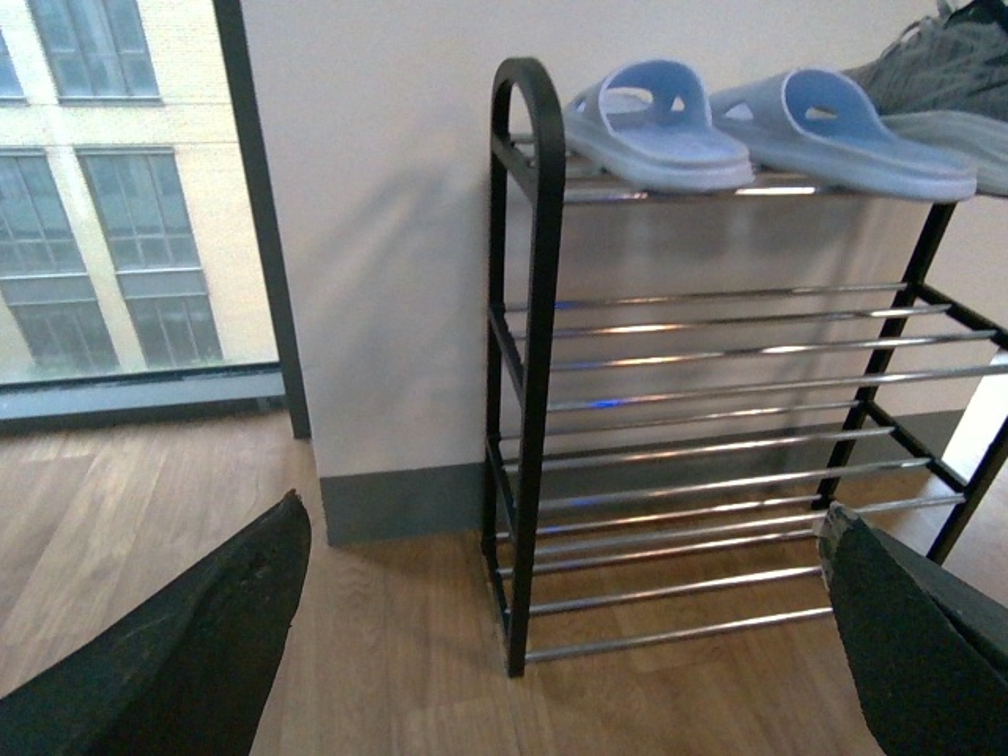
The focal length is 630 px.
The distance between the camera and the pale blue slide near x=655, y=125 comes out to forty-four centimetres.
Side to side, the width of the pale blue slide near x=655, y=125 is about eight centimetres.
